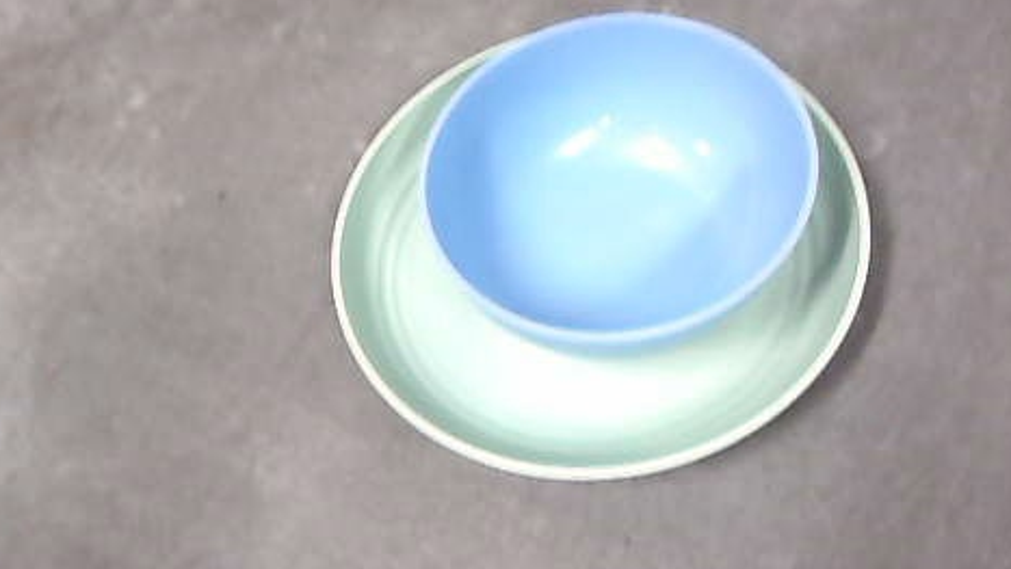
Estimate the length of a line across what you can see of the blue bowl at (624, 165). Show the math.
Physical span ≈ 13.2 cm
Edge pixels: (438, 239), (805, 117)
Span in the image = √((805 - 438)² + (239 - 117)²) = 387 px
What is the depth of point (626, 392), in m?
0.363
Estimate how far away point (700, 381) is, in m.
0.359
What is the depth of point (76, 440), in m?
0.412
